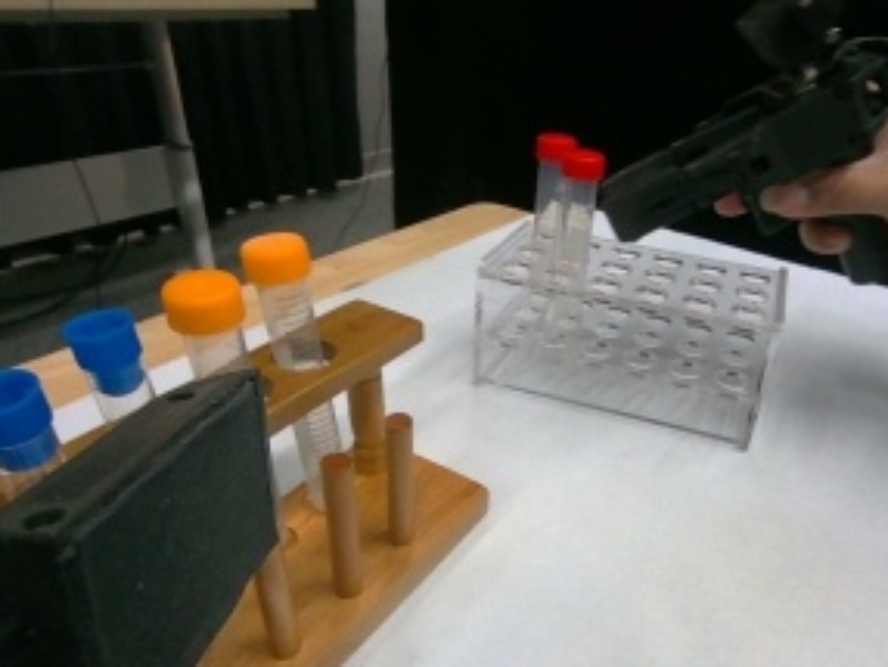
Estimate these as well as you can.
In a horizontally flipped print of this photo, which half, right or left, should you tell a friend to check for the blue cap at x=97, y=333? right
Someone facing the camera is told to glance toward the blue cap at x=97, y=333. With 12 o'clock straight ahead, should they glance nearer 9 o'clock or 3 o'clock? 3 o'clock
